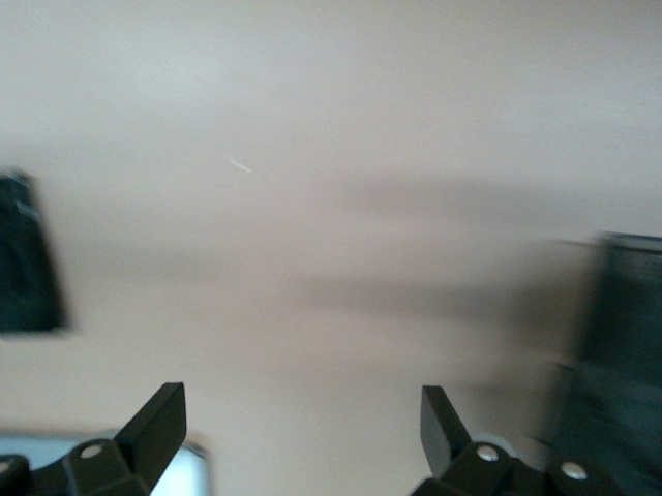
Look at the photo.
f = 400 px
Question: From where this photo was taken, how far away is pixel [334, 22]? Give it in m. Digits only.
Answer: 0.311

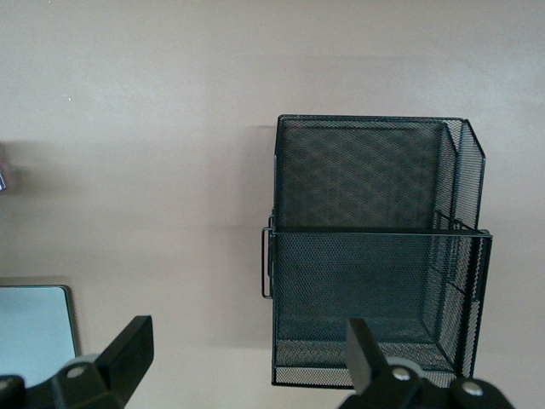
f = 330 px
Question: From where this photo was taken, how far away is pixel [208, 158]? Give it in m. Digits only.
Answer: 0.512

